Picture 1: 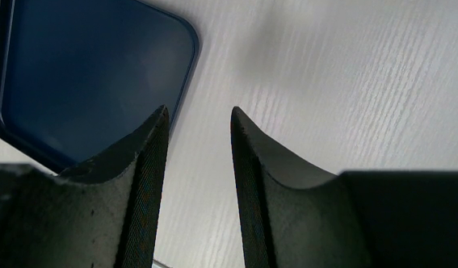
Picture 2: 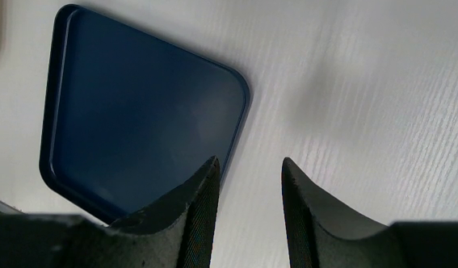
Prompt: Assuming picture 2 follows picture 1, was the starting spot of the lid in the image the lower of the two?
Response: no

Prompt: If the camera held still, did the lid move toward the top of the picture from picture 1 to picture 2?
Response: no

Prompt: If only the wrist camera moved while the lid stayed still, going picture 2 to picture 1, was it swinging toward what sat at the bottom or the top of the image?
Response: the bottom

